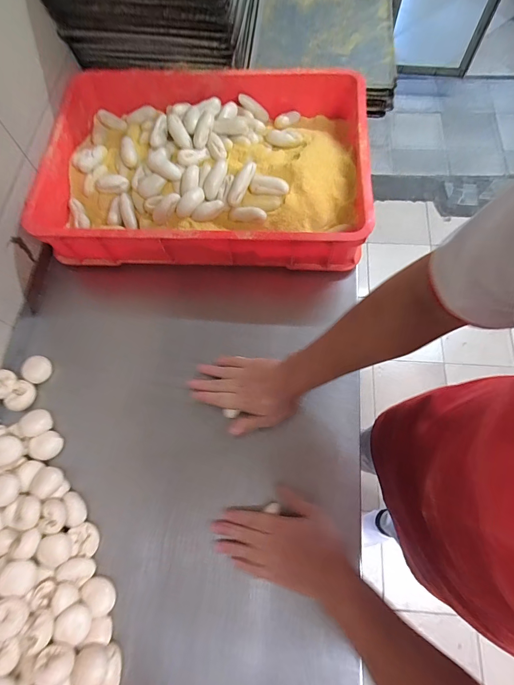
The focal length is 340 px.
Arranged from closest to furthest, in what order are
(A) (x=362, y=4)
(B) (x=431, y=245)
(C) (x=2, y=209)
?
(C) (x=2, y=209) < (A) (x=362, y=4) < (B) (x=431, y=245)

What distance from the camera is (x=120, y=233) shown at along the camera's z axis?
0.604 m

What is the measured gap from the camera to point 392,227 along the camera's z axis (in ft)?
5.815

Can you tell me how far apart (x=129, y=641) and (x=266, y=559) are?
0.226m

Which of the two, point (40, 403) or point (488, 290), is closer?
point (488, 290)

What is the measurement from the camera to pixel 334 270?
0.656m

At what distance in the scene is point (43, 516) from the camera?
0.500 meters

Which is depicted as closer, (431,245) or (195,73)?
(195,73)

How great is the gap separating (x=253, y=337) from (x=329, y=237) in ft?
0.687

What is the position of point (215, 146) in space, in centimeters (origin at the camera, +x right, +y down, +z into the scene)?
(-7.9, -37.6, 68.5)

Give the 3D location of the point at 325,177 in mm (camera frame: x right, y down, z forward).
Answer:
(132, -314, 670)

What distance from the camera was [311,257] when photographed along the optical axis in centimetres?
63.6

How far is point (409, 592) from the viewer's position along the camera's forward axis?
1.140 metres

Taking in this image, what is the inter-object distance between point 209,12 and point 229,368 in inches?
25.58

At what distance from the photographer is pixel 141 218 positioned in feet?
2.274

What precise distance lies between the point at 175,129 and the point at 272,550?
0.758 m

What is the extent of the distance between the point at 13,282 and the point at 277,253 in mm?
483

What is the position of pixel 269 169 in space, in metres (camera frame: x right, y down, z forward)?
(0.025, -0.328, 0.674)

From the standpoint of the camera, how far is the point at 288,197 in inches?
25.71

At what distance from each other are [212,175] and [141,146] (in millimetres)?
188

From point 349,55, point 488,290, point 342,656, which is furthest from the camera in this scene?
point 349,55

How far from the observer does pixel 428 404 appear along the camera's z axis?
0.552m
